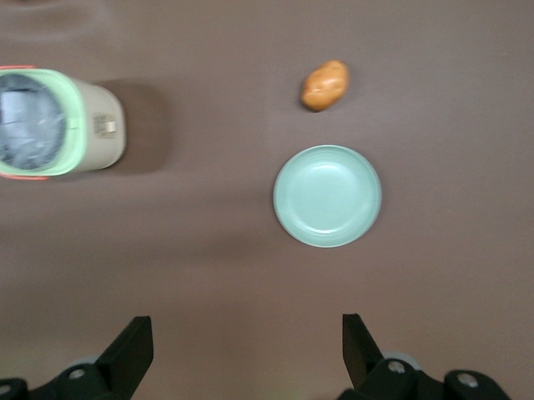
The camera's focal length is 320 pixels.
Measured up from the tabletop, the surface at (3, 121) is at 163 mm.
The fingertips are 493 mm off the tabletop.
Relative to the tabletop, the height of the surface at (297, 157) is 17 mm.
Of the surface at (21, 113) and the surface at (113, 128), the surface at (21, 113) is higher.
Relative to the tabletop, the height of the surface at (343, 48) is 0 mm.
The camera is 636 mm above the tabletop.
